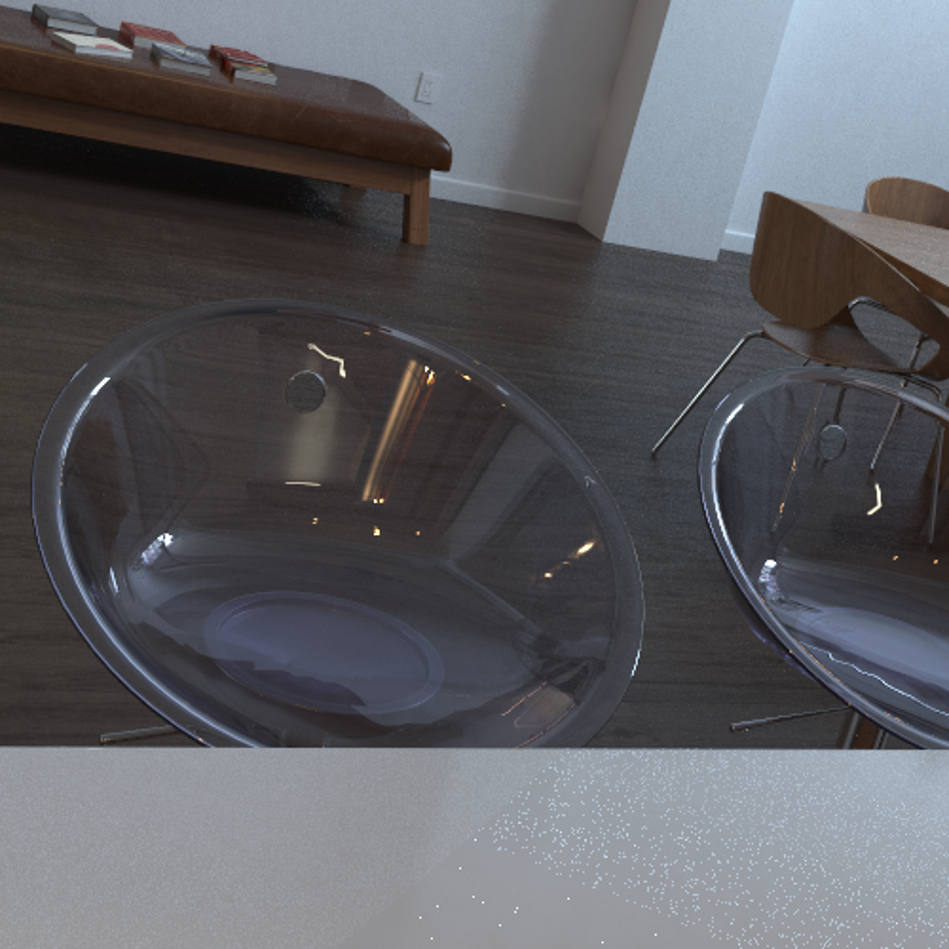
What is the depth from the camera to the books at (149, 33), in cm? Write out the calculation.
Edge pixels: (118, 30), (184, 44)
Physical span across the line of sight ≈ 25.4 cm
Apparent span = √((184 - 118)² + (44 - 30)²) = 67 px
Focal length ≈ 1680 px
Distance from the camera = focal length · physical span / apparent span = 1680 · 25.4 / 67 = 636.9 cm
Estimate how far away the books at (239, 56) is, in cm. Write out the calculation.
Edge pixels: (209, 51), (269, 63)
Physical span across the line of sight ≈ 23.7 cm
Apparent span = √((269 - 209)² + (63 - 51)²) = 61 px
Distance from the camera = focal length · physical span / apparent span = 1680 · 23.7 / 61 = 652.7 cm
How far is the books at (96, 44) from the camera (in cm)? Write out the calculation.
Edge pixels: (50, 40), (133, 51)
Physical span across the line of sight ≈ 29.1 cm
Apparent span = √((133 - 50)² + (51 - 40)²) = 84 px
Distance from the camera = focal length · physical span / apparent span = 1680 · 29.1 / 84 = 582.0 cm
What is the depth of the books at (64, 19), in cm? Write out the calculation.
Edge pixels: (30, 14), (98, 26)
Physical span across the line of sight ≈ 25.2 cm
Apparent span = √((98 - 30)² + (26 - 14)²) = 69 px
Distance from the camera = focal length · physical span / apparent span = 1680 · 25.2 / 69 = 613.6 cm
